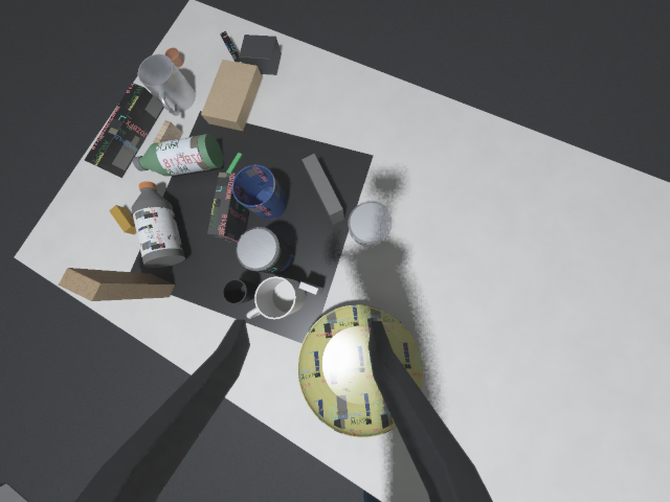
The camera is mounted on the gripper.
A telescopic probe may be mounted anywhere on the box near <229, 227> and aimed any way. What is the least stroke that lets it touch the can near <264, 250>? ~4.3 cm
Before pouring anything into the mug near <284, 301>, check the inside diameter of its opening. ~6.5 cm
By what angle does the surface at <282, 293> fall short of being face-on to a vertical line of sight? ~0 deg
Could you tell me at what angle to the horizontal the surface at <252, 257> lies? ~0 deg
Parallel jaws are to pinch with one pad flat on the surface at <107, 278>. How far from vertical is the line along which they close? ~90 deg
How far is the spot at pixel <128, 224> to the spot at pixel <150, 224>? ~10.1 cm
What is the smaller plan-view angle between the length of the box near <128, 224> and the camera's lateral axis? ~49 deg
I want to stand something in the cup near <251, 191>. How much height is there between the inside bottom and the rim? ~8.8 cm
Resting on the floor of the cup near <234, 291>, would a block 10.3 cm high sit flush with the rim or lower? no
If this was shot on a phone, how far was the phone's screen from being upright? ~80 deg
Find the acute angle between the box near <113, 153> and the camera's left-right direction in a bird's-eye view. ~65 deg
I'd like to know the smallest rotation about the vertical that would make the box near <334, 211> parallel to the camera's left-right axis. ~64 deg
